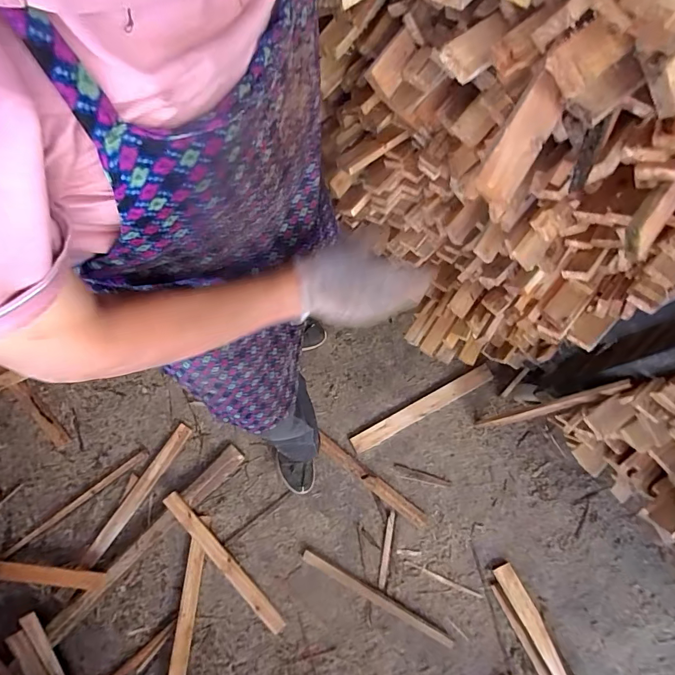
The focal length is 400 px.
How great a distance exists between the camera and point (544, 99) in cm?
40.9

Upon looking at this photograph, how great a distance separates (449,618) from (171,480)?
2.935ft

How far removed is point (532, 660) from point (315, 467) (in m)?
0.773

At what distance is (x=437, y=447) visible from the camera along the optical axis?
1.255 meters

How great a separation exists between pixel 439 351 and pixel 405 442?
0.329 metres

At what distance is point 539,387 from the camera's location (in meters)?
1.165

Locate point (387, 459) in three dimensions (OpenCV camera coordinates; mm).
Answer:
(154, 377, 1236)

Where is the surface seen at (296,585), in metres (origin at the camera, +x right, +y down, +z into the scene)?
(-0.118, 0.709, 1.150)

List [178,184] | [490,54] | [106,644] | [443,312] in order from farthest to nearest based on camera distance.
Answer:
[106,644] > [443,312] > [490,54] > [178,184]

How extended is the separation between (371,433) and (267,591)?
1.739 feet

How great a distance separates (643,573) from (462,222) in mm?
1148

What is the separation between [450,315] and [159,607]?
1.156 metres

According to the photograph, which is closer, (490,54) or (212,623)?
(490,54)

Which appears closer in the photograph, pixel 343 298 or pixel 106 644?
pixel 343 298

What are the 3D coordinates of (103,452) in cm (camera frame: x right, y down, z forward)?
(-74.5, 36.5, 127.7)

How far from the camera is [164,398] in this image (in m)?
1.314

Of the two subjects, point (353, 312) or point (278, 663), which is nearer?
point (353, 312)

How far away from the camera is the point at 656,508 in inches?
32.77

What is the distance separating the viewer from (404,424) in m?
1.272

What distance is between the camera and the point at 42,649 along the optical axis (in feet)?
3.480

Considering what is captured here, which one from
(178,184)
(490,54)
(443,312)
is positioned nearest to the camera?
(178,184)

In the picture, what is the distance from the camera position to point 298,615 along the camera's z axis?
1.122 meters

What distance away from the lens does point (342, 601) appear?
45.02 inches
